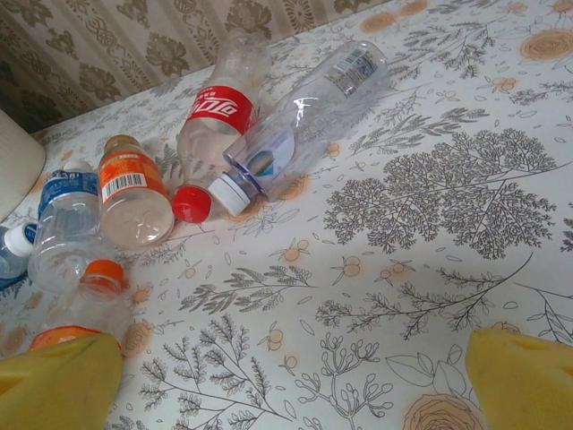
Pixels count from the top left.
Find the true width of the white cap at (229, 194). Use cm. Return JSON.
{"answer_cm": 1.9}

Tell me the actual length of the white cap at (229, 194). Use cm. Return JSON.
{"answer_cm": 3.1}

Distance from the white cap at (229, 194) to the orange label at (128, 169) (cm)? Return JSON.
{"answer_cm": 10.6}

